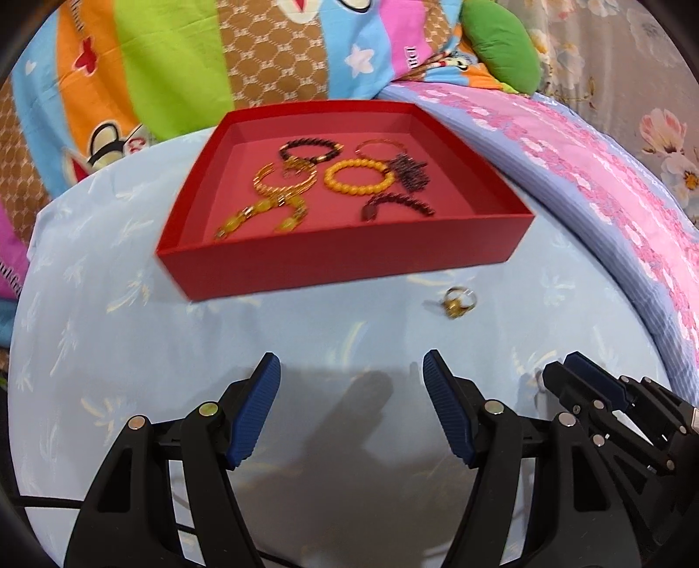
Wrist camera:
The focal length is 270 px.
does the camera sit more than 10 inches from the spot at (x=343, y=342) Nope
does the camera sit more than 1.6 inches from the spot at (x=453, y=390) Yep
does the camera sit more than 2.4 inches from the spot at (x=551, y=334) Yep
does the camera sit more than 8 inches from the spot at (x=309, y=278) Nope
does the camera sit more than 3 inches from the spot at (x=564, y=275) Yep
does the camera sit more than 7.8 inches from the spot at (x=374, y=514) Nope
